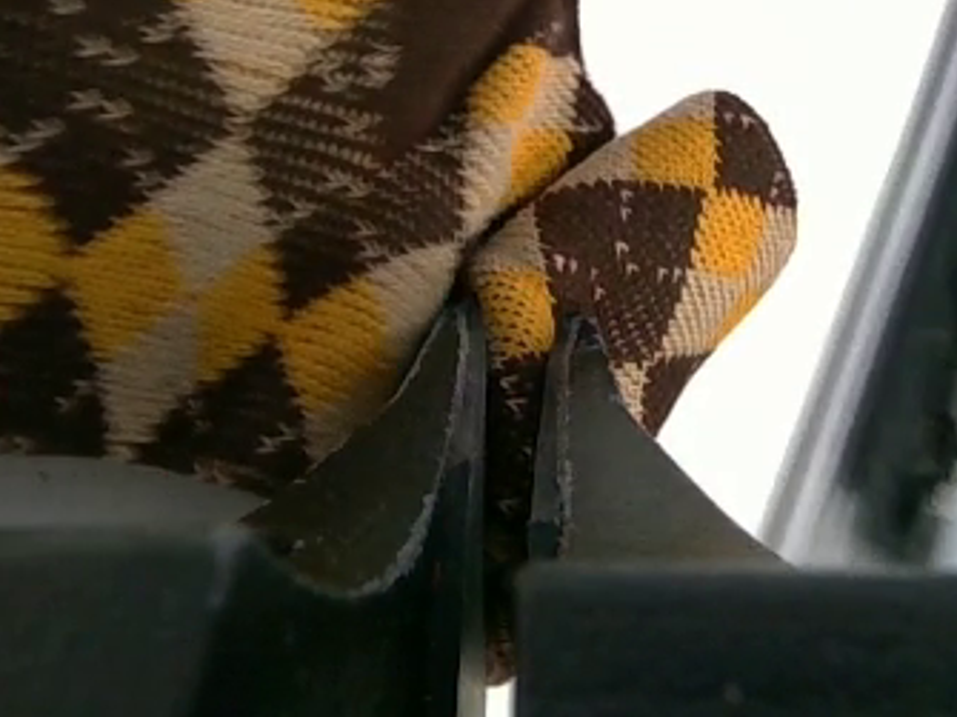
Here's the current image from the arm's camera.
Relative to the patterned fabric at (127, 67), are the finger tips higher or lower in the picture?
Lower
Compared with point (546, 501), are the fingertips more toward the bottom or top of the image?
Top
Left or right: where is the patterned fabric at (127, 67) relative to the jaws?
Left
